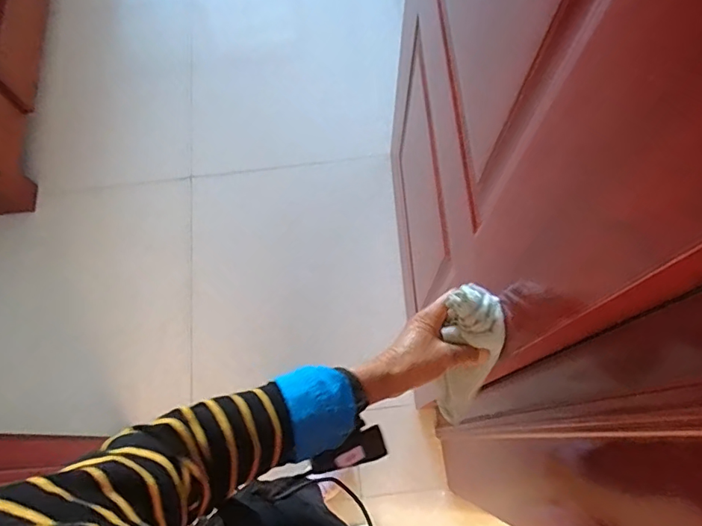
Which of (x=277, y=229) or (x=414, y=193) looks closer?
(x=414, y=193)

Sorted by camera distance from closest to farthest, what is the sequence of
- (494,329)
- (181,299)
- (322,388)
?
1. (322,388)
2. (494,329)
3. (181,299)

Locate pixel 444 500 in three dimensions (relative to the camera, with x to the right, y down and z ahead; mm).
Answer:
(237, 599, 1219)

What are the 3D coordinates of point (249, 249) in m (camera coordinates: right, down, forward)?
(-0.343, -0.046, 1.623)

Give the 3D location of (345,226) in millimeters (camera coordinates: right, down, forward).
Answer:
(-19, -124, 1621)

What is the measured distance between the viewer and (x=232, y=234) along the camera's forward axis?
1.607 m

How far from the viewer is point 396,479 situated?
1211mm

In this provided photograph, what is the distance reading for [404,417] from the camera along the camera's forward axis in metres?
1.225

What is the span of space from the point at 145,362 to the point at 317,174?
0.844 meters

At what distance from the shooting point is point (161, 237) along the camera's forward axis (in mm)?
1589

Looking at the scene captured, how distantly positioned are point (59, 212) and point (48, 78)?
0.494 metres

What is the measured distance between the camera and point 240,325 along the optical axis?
5.228 ft

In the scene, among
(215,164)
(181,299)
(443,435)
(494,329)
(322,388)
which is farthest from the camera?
(215,164)

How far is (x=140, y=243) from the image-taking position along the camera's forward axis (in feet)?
5.307

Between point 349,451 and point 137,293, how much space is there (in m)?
1.378

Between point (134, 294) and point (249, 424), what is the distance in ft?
4.603

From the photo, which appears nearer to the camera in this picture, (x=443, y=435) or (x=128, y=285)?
(x=443, y=435)

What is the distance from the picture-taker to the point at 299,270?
1.635 meters

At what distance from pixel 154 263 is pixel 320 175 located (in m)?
0.622

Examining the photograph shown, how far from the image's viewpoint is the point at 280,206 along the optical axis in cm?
162.6

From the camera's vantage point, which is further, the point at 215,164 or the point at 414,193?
the point at 215,164

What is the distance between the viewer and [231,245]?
5.273 feet

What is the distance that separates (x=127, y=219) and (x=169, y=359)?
1.597ft
